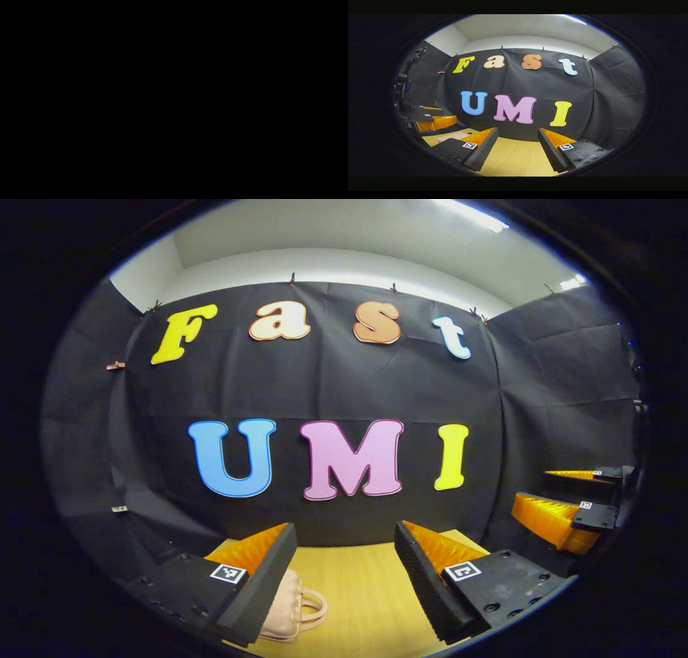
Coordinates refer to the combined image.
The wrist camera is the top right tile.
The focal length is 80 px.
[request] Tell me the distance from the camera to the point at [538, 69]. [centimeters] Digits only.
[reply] 70.3
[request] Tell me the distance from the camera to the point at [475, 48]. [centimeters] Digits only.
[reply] 76.2
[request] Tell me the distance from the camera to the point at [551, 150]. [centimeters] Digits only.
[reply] 7.1
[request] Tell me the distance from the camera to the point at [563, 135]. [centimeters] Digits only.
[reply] 66.4
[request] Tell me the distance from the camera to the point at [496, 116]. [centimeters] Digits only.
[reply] 74.1
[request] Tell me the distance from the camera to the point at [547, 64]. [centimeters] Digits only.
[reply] 69.2
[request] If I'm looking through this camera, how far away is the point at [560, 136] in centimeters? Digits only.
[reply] 10.2
